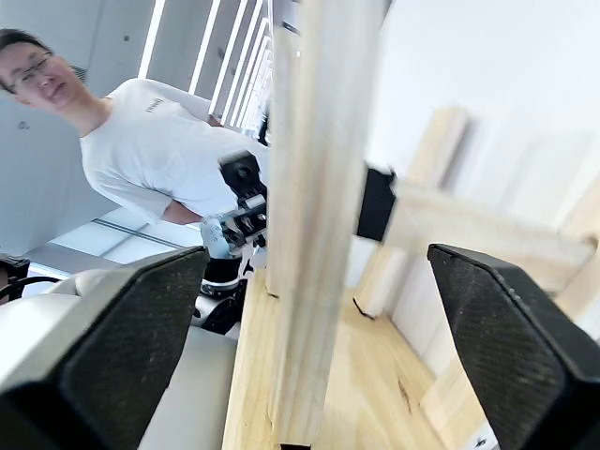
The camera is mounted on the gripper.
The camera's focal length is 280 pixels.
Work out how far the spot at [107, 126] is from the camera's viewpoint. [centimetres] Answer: 84 centimetres.
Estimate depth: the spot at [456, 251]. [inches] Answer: 3 inches.
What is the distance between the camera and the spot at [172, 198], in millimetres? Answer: 902 millimetres.
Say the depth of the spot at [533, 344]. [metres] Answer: 0.05 metres.
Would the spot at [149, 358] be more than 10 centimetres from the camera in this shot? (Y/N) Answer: N.
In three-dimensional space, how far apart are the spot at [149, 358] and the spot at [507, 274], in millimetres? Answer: 85 millimetres.
